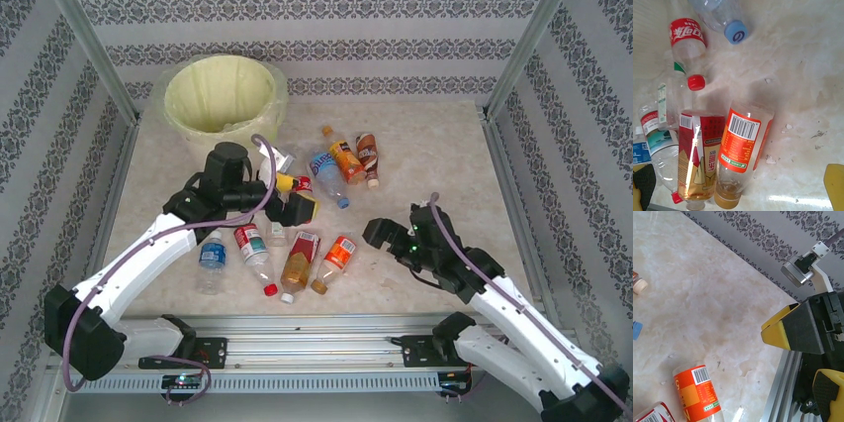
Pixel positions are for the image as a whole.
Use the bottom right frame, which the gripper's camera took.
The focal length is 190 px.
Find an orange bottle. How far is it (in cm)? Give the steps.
Position in the image: (696, 392)
Endpoints: (680, 400), (714, 390)
Size in pixels = √((714 - 680)² + (400 - 390)²) = 35 px
Real size ≈ 5.4 cm
Depth = focal length · real size / size in pixels = 190 · 5.4 / 35 = 29.3 cm
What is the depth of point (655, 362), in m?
0.348
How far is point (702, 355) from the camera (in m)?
0.395
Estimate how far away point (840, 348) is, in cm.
39.7
